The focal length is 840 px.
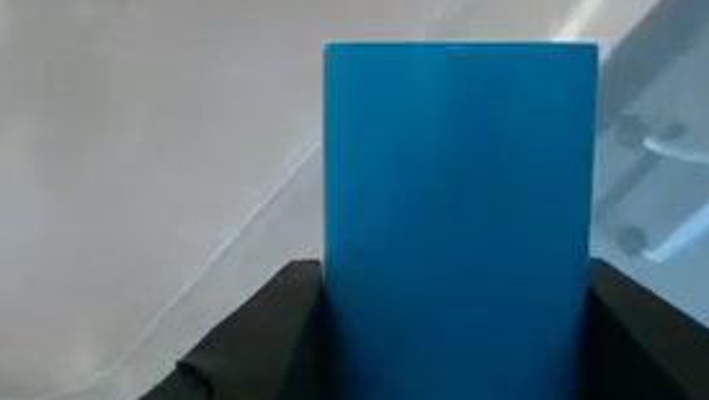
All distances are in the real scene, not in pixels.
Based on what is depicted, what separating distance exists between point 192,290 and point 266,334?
12.9 cm

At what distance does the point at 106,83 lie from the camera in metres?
0.160

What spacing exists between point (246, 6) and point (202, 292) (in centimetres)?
7.9

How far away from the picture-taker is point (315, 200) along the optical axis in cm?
20.8

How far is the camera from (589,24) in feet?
0.705

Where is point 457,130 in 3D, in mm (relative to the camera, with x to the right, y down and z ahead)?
(10, -7, 81)

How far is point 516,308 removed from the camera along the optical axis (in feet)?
0.278

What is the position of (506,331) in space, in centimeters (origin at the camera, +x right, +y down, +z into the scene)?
(1.5, 1.3, 8.5)

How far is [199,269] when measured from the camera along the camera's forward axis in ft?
0.670

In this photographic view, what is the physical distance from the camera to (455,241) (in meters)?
0.083

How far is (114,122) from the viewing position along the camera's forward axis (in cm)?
16.7

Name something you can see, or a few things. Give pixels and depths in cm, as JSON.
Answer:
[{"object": "blue block", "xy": [460, 295], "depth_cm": 8.4}]

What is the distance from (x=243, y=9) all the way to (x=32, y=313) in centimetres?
8.4

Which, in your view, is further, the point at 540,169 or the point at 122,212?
the point at 122,212

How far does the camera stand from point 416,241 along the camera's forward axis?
8.4 centimetres

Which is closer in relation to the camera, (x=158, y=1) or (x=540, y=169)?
(x=540, y=169)

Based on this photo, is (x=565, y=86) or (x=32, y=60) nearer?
(x=565, y=86)
